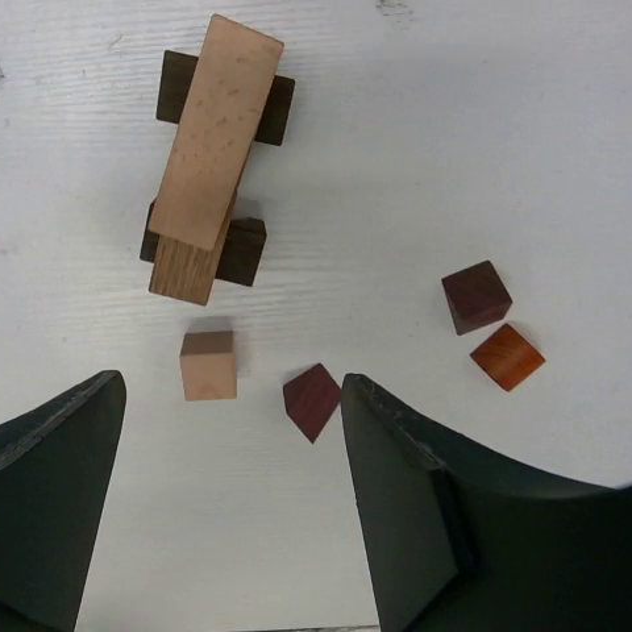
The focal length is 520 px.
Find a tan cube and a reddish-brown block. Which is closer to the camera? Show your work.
Tan cube: pixel (208, 356), depth ≈ 28.4 cm
Reddish-brown block: pixel (314, 394), depth ≈ 31.2 cm
Depths: 28.4 < 31.2
Answer: tan cube
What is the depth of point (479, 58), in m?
0.26
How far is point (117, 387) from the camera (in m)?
0.15
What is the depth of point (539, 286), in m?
0.30
